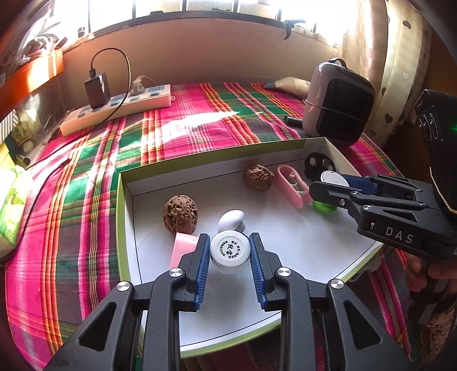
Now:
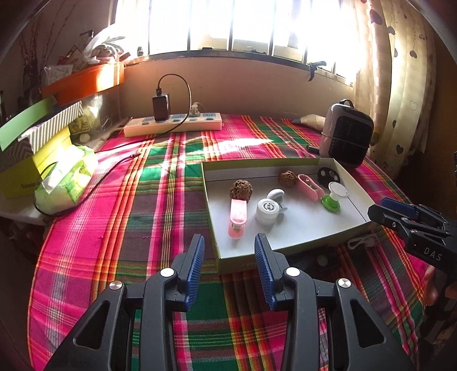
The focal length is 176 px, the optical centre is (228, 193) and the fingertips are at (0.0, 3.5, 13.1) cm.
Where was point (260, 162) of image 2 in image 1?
[216, 155]
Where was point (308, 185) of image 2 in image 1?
[290, 185]
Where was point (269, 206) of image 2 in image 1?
[230, 249]
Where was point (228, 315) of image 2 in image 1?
out of view
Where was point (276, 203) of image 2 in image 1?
[242, 237]
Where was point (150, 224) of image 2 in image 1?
[75, 273]
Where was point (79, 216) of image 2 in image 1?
[20, 260]
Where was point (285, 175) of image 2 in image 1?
[254, 174]
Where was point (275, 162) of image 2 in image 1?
[239, 152]
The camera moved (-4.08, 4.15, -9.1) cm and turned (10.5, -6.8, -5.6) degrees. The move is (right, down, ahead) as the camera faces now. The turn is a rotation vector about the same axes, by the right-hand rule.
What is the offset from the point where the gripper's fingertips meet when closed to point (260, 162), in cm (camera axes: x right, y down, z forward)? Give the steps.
Same point in image 1: (216, 155)
Lens distortion: small
Corrected for the turn = (216, 155) rotated by (-10.5, 6.8, 5.6) degrees = (239, 188)
Parallax in y = 188 - 162 = 26 px
Pixels from centre = 188 - 193 = -5 px
Depth = (focal length * move down - pixels from centre * move ahead) / parallax = (176 * 4.15 - (-5) * (-9.1)) / 26 = (730.4 - 45.5) / 26 = 684.9 / 26 = 26.3 cm
Right of the camera ~ 4.9 cm
Down from the camera ~ -4.9 cm
From the fingertips = (right, down, depth) - fingertips = (4.9, -4.9, 26.3) - (0.0, 3.5, 13.1) = (4.9, -8.4, 13.2) cm
Is that point where the fingertips would close? no
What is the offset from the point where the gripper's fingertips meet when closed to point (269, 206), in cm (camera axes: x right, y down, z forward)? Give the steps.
Same point in image 1: (230, 249)
Lens distortion: small
Corrected for the turn = (230, 249) rotated by (-10.5, 6.8, 5.6) degrees = (244, 289)
Parallax in y = 289 - 206 = 83 px
Pixels from centre = 289 - 193 = 96 px
Depth = (focal length * move down - pixels from centre * move ahead) / parallax = (176 * 4.15 - 96 * (-9.1)) / 83 = (730.4 - (-873.6)) / 83 = 1604 / 83 = 19.3 cm
Right of the camera = (x - centre x) * depth / focal length = (269 - 228) * 19.3 / 176 = 4.5 cm
Down from the camera = (y - centre y) * depth / focal length = (206 - 193) * 19.3 / 176 = 1.4 cm
From the fingertips = (right, down, depth) - fingertips = (4.5, 1.4, 19.3) - (0.0, 3.5, 13.1) = (4.5, -2.1, 6.2) cm
Is that point where the fingertips would close? no
